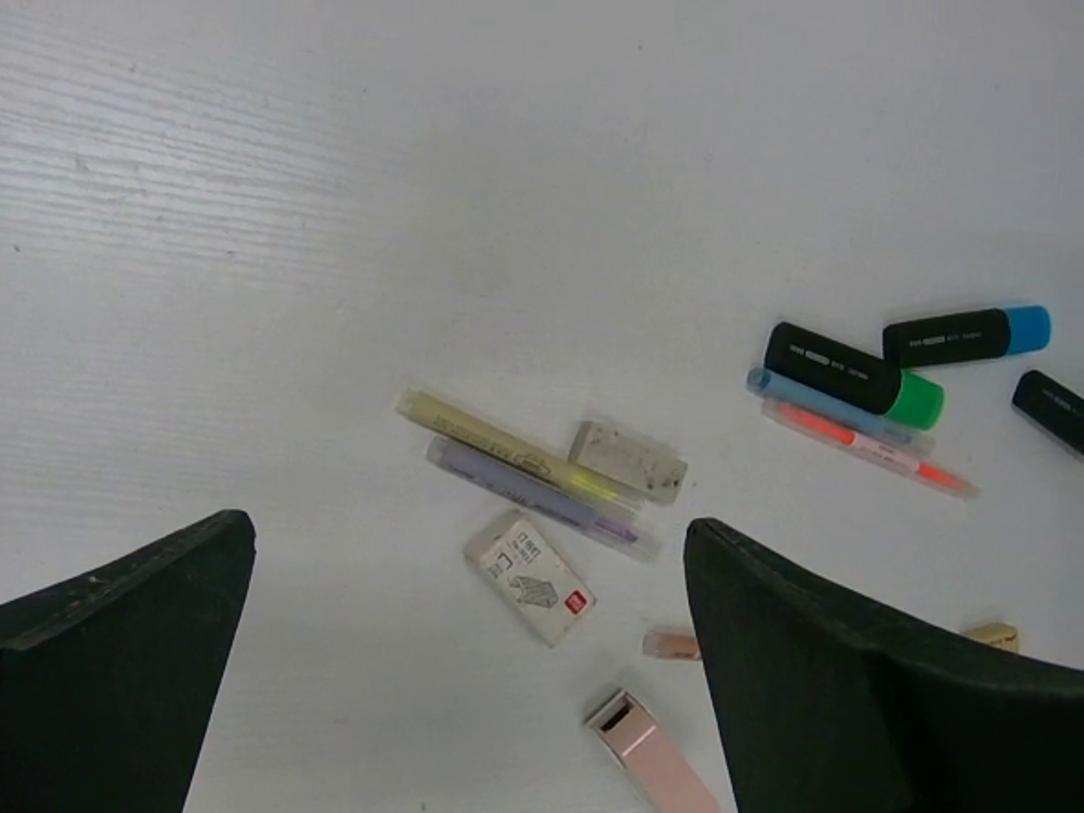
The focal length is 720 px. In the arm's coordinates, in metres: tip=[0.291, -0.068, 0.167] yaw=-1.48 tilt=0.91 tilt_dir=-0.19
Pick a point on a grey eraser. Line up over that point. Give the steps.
Grey eraser: at (628, 460)
Going straight down, the gripper lands at: (350, 479)
Gap right in the image ≈ 0.121 m
Gap up in the image ≈ 0.008 m
Image right, in the arm's axes = (cos(yaw), sin(yaw)) = (cos(-1.48), sin(-1.48)) = (0.091, -0.996)
Image up, in the arm's axes = (-sin(yaw), cos(yaw)) = (0.996, 0.091)
Move = gap right × image right + gap up × image up = 0.121 × (0.091, -0.996) + 0.008 × (0.996, 0.091) = (0.019, -0.120) m
Target = tip + move = (0.291, -0.068) + (0.019, -0.120) = (0.310, -0.188) m
Length of the move = √(0.019² + (-0.120)²) = 0.121 m
Lined up before the move (within 0.02 m)? 0.121 ≥ 0.02, so no
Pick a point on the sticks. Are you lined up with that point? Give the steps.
Sticks: at (498, 442)
Going straight down, the gripper lands at: (350, 479)
Gap right in the image ≈ 0.061 m
Gap up in the image ≈ 0.016 m
Image right, in the arm's axes = (cos(yaw), sin(yaw)) = (cos(-1.48), sin(-1.48)) = (0.091, -0.996)
Image up, in the arm's axes = (-sin(yaw), cos(yaw)) = (0.996, 0.091)
Move = gap right × image right + gap up × image up = 0.061 × (0.091, -0.996) + 0.016 × (0.996, 0.091) = (0.021, -0.059) m
Target = tip + move = (0.291, -0.068) + (0.021, -0.059) = (0.312, -0.127) m
Length of the move = √(0.021² + (-0.059)²) = 0.063 m
Lined up (within 0.02 m)? 0.063 ≥ 0.02, so no
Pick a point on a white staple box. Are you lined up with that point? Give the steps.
White staple box: at (535, 577)
Going straight down, the gripper lands at: (350, 479)
Gap right in the image ≈ 0.076 m
Gap up in the image ≈ -0.042 m
Image right, in the arm's axes = (cos(yaw), sin(yaw)) = (cos(-1.48), sin(-1.48)) = (0.091, -0.996)
Image up, in the arm's axes = (-sin(yaw), cos(yaw)) = (0.996, 0.091)
Move = gap right × image right + gap up × image up = 0.076 × (0.091, -0.996) + (-0.042) × (0.996, 0.091) = (-0.035, -0.080) m
Target = tip + move = (0.291, -0.068) + (-0.035, -0.080) = (0.256, -0.148) m
Length of the move = √((-0.035)² + (-0.080)²) = 0.087 m
Lined up (within 0.02 m)? 0.087 ≥ 0.02, so no
